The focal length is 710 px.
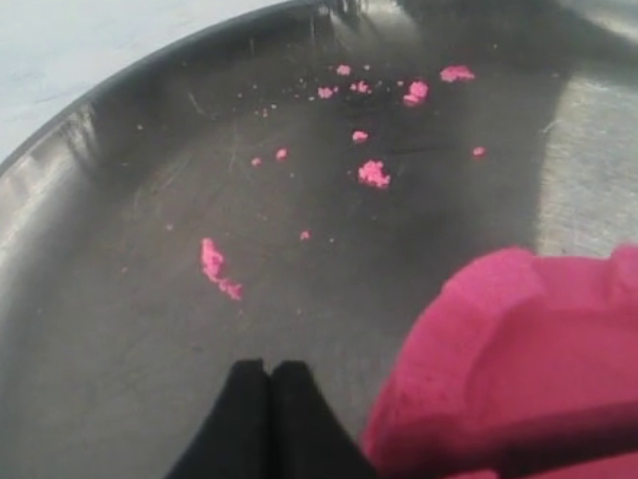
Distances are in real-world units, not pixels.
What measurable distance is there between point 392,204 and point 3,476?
4.29 inches

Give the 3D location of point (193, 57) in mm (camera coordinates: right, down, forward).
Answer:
(-36, -53, 203)

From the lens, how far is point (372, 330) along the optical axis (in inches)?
6.36

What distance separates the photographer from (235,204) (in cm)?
18.3

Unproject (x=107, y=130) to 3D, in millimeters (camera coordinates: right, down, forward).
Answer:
(-56, -29, 185)

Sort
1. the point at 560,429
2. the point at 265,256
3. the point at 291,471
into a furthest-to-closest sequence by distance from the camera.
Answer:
1. the point at 265,256
2. the point at 560,429
3. the point at 291,471

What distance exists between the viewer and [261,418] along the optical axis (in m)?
0.10

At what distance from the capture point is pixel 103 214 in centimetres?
17.5

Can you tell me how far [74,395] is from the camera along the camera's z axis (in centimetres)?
14.6

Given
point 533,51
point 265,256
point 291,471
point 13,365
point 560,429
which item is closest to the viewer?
point 291,471

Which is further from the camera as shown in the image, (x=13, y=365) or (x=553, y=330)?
(x=13, y=365)

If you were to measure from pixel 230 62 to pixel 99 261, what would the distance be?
0.243ft

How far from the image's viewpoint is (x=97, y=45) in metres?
0.23

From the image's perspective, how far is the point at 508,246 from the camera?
17.9cm

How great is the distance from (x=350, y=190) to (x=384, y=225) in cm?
1.4

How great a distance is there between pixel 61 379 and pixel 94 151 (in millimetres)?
63

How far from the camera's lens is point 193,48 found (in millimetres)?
204

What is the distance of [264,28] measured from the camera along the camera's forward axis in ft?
0.70

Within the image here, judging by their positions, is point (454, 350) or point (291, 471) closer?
point (291, 471)

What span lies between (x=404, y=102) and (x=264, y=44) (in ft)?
0.15

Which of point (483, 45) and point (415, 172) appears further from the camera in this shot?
point (483, 45)

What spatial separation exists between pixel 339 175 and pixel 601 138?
0.239 ft

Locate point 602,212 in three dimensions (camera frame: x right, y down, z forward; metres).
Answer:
(0.071, -0.007, 0.187)
